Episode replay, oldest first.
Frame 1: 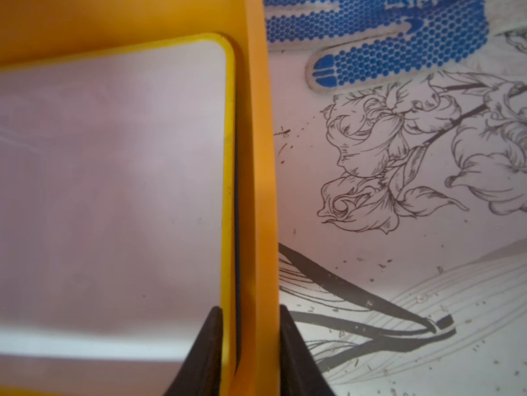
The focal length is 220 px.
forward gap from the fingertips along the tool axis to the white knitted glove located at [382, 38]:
11.8 centimetres.
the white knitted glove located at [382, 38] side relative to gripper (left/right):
Right.
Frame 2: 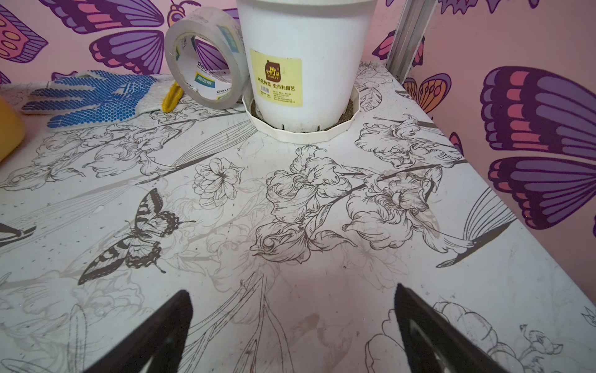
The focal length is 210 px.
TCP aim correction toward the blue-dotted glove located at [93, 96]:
Left by 30.5 centimetres and up by 5.5 centimetres.
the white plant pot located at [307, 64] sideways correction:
Right by 1.2 centimetres.
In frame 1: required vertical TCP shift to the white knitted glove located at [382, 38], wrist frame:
Up by 10.7 centimetres.
